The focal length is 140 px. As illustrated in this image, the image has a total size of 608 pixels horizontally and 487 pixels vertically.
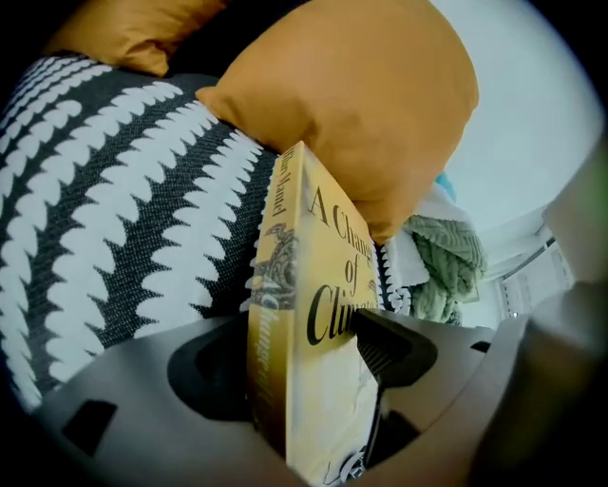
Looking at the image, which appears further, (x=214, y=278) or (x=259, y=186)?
(x=259, y=186)

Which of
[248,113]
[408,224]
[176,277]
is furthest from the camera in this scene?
[408,224]

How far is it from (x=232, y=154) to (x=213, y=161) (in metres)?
0.025

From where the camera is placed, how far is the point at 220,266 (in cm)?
8.9

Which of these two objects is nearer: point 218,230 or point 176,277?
point 176,277

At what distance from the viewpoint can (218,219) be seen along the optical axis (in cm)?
9.8

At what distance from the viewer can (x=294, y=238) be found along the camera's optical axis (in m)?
0.062

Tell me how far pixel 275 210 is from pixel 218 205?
0.058 meters

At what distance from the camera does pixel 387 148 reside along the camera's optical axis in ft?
0.469

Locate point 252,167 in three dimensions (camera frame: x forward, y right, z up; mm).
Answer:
(135, -55, 77)

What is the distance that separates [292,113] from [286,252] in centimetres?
14.4

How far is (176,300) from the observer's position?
0.211 ft

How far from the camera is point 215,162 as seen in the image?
10.7 centimetres

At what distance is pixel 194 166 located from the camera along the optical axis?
0.092 m

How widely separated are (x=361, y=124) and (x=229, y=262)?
7.25 inches

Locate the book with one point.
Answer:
(318, 315)

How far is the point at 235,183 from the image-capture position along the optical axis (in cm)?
11.6

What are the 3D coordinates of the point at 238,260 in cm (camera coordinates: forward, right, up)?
(9.9, -4.8, -1.3)
